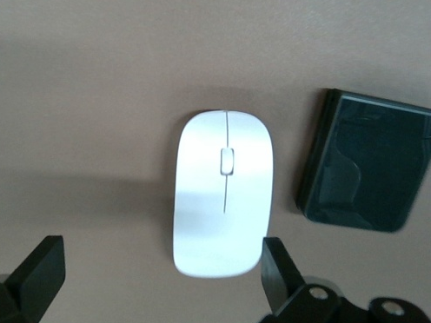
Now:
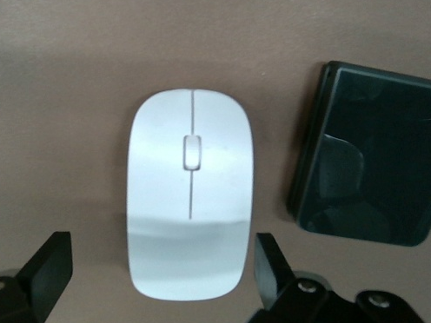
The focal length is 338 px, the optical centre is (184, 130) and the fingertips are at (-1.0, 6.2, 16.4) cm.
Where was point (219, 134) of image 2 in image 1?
[248, 147]
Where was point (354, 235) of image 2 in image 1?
[348, 225]
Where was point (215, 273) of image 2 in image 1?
[240, 254]
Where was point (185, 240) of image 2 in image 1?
[219, 229]
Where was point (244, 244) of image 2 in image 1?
[264, 233]
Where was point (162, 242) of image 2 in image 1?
[200, 230]
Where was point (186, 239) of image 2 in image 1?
[219, 228]
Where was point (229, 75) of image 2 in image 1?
[254, 97]
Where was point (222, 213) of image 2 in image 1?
[248, 209]
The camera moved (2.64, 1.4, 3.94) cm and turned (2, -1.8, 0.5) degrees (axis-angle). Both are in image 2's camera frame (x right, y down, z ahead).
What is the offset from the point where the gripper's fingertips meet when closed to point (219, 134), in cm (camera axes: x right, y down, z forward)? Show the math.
Match in image 1: (248, 147)
Lens distortion: small
Without the rotation = (248, 147) rotated by (-2, 1.8, -0.5) degrees = (259, 158)
Parallax in x = 259 - 219 = 40 px
Pixels from centre = 259 - 184 = 75 px
Depth = (focal length · move right - pixels from centre · move ahead) / parallax = (338 · 2.64 - 75 · 3.94) / 40 = (892.32 - 295.5) / 40 = 596.82 / 40 = 14.9 cm
Right of the camera = (x - centre x) · depth / focal length = (219 - 184) · 14.9 / 338 = 1.5 cm
Down from the camera = (y - centre y) · depth / focal length = (134 - 130) · 14.9 / 338 = 0.2 cm
Offset = (right, down, depth) - fingertips = (1.5, 0.2, 14.9) - (-1.0, 6.2, 16.4) = (2.5, -6.0, -1.5) cm
Between the fingers? no
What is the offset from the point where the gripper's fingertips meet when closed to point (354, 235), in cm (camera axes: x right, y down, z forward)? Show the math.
Match in image 1: (348, 225)
Lens distortion: small, but the point shifts too little to triangulate reliably
Estimated depth ≈ 16.8 cm
Right of the camera = (x - centre x) · depth / focal length = (354 - 184) · 16.8 / 338 = 8.4 cm
Down from the camera = (y - centre y) · depth / focal length = (235 - 130) · 16.8 / 338 = 5.2 cm
Offset = (right, down, depth) - fingertips = (8.4, 5.2, 16.8) - (-1.0, 6.2, 16.4) = (9.4, -1.0, 0.4) cm
Between the fingers? no
